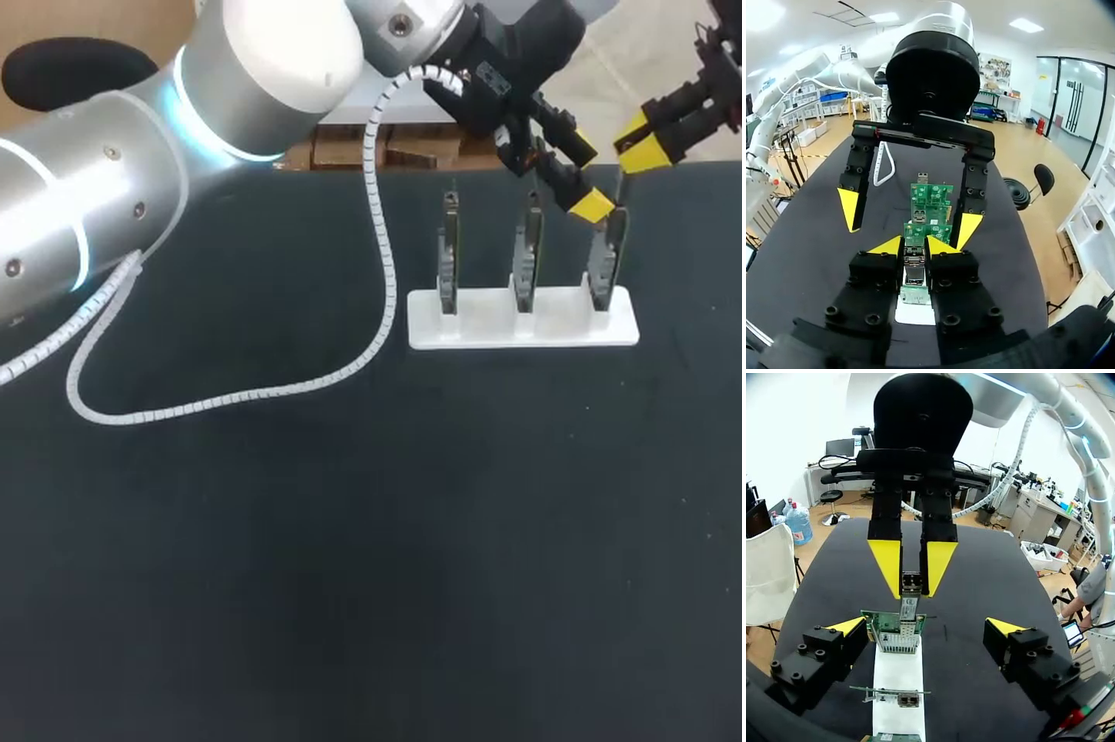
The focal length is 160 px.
How much more remote from the camera is the spot at pixel column 981, row 635 than the holder at column 899, row 680? A rough figure will do. Answer: 90 millimeters
I need the actual distance from the small metal optical module at column 911, row 583 to the holder at column 899, row 680, not the on-screen one. A rough figure will do. Answer: 191 millimeters
How much more remote from the camera is the small metal optical module at column 911, row 583 than the spot at pixel column 1018, row 641? A rough figure will do. Answer: 66 millimeters
How far is the spot at pixel column 951, row 645 located from the spot at pixel column 1007, row 683? A rough figure will do. Answer: 143 millimeters
Does the spot at pixel column 1007, row 683 lie beyond 100 millimeters of the camera? (Y/N) Answer: Y
